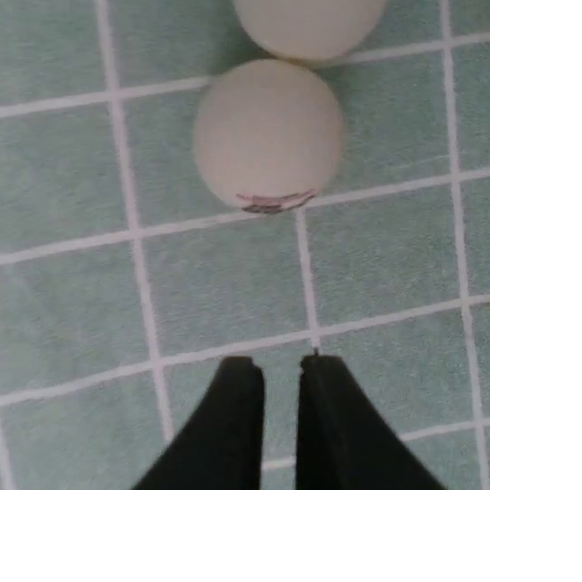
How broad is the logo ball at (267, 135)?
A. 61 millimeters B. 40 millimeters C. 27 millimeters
B
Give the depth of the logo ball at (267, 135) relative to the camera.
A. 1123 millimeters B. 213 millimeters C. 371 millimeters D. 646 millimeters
B
